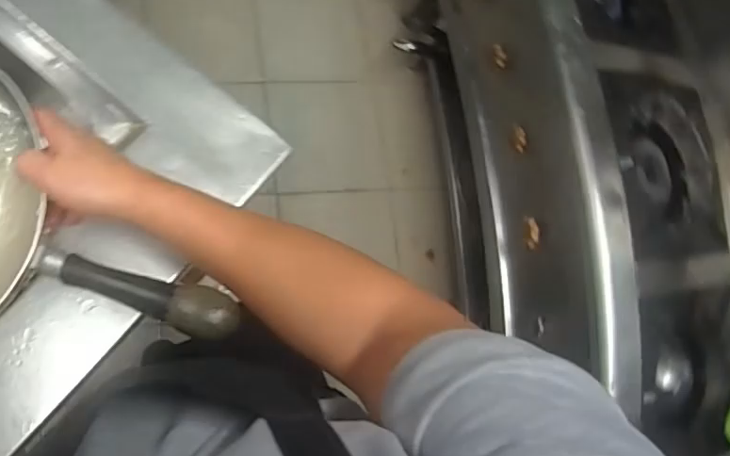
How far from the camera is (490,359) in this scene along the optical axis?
0.890 feet

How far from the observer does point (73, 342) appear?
460mm

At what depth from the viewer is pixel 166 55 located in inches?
21.18

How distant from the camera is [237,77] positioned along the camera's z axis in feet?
4.827

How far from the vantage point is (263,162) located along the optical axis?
55.6cm

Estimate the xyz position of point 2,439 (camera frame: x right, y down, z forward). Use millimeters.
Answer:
(-313, 195, 420)

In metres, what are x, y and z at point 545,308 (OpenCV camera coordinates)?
(0.305, 0.125, 0.924)

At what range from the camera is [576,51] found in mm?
883

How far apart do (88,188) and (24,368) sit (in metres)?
0.190

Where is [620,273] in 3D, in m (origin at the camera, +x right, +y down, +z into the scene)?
(0.399, 0.063, 0.826)

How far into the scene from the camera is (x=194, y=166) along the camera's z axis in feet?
1.722

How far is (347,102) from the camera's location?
1552mm

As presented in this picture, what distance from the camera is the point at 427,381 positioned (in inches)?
10.53
